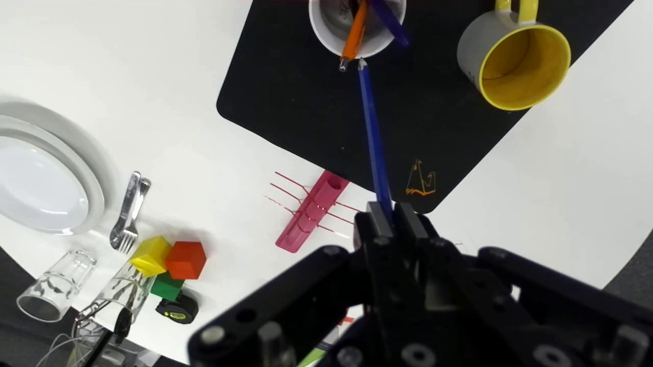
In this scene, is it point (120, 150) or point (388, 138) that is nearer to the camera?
point (388, 138)

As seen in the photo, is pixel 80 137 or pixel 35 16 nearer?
pixel 35 16

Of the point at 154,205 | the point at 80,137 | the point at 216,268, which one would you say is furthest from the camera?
the point at 216,268

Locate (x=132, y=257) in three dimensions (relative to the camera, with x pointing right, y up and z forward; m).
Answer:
(-0.337, -0.134, 0.625)

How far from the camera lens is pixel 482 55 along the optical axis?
0.34 m

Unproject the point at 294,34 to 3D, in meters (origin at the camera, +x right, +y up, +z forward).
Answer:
(-0.033, 0.182, 0.427)

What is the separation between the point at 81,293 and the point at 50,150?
400 mm

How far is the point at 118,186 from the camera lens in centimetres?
58.8

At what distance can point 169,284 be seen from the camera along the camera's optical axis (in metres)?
0.66

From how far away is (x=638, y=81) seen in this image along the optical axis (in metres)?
0.43

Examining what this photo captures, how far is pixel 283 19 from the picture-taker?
41.8cm

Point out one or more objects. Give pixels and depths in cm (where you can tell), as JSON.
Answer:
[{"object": "orange pen", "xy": [355, 35], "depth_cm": 33.3}, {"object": "blue pencil", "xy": [374, 133]}]

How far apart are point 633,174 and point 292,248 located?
532 millimetres

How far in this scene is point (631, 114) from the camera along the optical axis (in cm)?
45.2

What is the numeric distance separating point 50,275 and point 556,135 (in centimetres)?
86.7

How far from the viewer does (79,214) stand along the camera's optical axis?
604 millimetres

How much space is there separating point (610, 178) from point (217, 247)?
2.120ft

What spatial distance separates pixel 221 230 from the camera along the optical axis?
0.63m
